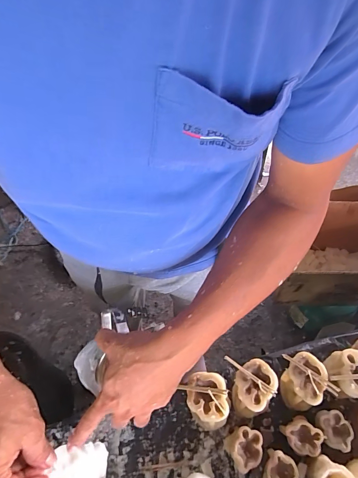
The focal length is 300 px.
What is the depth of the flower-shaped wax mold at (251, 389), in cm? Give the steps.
Endpoints: (252, 358), (252, 417)
Actual size ≈ 9.5 cm
Apparent size = 417 − 358 = 59 px
Depth = focal length × actual size ÷ apparent size = 300 × 9.5 ÷ 59 = 48.3 cm
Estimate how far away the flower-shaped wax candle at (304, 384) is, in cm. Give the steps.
Endpoints: (303, 351), (303, 410)
Actual size ≈ 9.6 cm
Apparent size = 410 − 351 = 59 px
Depth = focal length × actual size ÷ apparent size = 300 × 9.6 ÷ 59 = 48.8 cm
